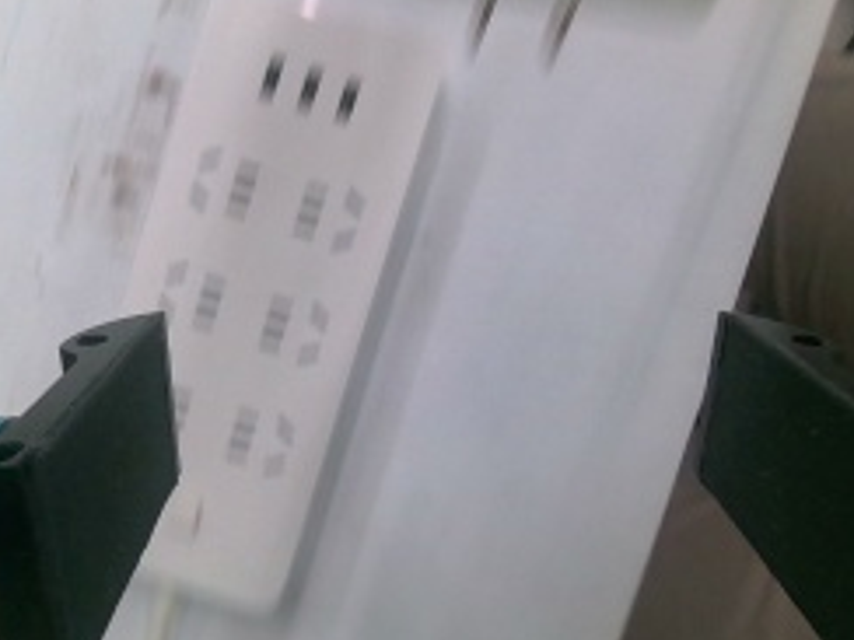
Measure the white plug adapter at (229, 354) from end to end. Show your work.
Actual size ≈ 20.7 cm
Endpoints: (161, 579), (333, 17)
Size in the image = sqrt((333 - 161)^2 + (579 - 17)^2) = 588 px
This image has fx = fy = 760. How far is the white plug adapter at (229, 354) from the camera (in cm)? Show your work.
Distance = focal length * actual size / size in the image = 760 * 20.7 / 588 = 26.8 cm
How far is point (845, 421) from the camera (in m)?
0.08
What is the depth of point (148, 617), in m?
0.29
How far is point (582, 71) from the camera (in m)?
0.29
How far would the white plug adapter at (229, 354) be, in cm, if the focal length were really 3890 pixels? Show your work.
Distance = focal length * actual size / size in the image = 3890 * 20.7 / 588 = 136.9 cm
